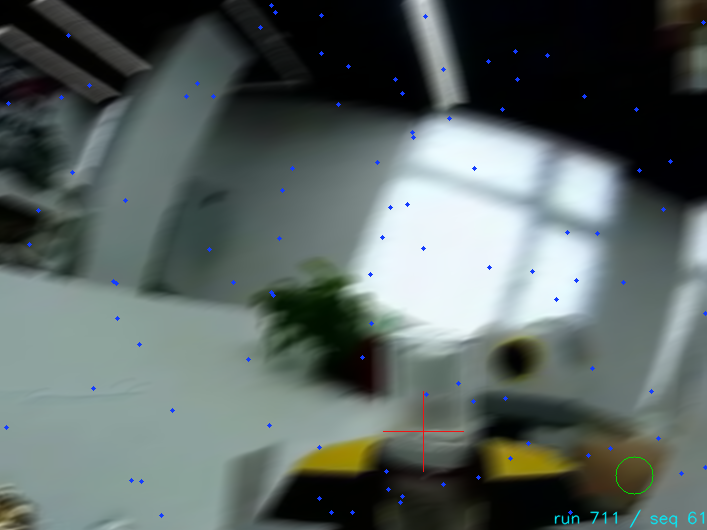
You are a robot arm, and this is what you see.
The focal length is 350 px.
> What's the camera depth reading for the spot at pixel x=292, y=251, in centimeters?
About 295 centimetres
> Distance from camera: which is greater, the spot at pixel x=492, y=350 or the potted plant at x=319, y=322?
The potted plant at x=319, y=322
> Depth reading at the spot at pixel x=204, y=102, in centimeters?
About 266 centimetres
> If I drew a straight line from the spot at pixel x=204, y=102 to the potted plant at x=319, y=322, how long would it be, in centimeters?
About 261 centimetres
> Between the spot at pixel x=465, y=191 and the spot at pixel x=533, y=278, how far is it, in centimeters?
About 86 centimetres
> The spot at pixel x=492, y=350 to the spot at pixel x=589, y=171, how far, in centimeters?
About 283 centimetres
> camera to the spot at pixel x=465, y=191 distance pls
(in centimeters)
About 259 centimetres
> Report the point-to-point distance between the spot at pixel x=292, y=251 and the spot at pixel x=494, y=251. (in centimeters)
About 164 centimetres
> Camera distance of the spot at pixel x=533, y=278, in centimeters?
About 228 centimetres
